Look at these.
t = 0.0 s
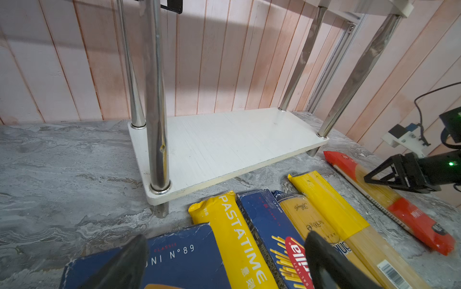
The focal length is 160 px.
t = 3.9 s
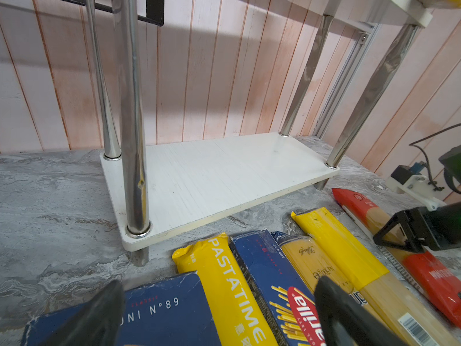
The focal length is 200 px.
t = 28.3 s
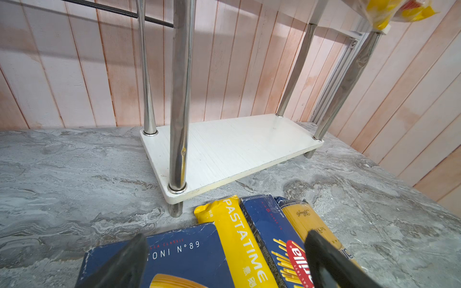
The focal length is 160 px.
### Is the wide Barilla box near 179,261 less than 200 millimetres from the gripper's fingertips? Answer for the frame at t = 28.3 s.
Yep.

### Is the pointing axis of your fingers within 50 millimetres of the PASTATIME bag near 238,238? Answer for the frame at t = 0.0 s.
Nope.

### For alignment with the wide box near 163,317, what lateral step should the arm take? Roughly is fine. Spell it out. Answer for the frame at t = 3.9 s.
Left by forty-nine millimetres.

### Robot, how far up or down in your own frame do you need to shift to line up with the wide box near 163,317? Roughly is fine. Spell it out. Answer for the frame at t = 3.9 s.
Down by ninety-six millimetres.

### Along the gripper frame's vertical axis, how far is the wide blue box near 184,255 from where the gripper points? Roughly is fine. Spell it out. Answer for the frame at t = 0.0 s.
Down by eighty-seven millimetres.

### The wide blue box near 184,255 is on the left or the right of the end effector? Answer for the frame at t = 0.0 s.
Left.

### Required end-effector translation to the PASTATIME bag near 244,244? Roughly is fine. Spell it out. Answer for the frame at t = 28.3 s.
Right by thirty millimetres; down by one hundred thirty-eight millimetres; forward by ninety-three millimetres.

